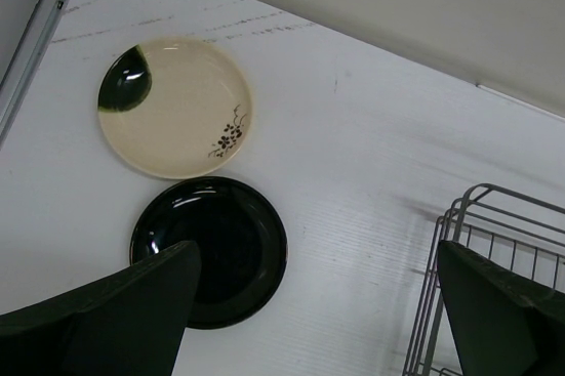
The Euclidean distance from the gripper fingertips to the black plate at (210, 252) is two hundred seventy-nine millimetres.
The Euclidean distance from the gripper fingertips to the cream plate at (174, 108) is three hundred thirty-three millimetres.
